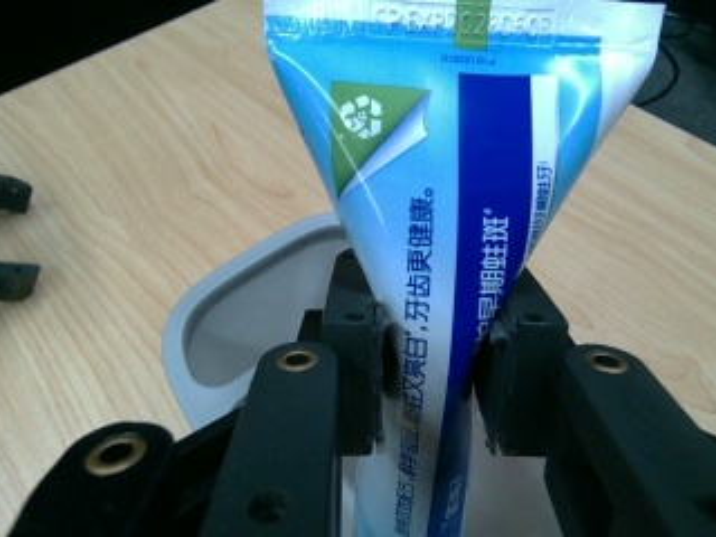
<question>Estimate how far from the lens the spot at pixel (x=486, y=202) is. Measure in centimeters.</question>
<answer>6.9</answer>
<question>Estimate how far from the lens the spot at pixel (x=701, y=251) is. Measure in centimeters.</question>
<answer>26.9</answer>
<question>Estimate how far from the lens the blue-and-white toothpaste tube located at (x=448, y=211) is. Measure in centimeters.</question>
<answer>7.1</answer>
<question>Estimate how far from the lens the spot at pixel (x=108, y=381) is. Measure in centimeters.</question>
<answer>25.3</answer>
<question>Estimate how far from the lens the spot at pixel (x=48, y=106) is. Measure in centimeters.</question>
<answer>38.3</answer>
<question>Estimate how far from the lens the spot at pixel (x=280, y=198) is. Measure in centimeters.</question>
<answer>31.4</answer>
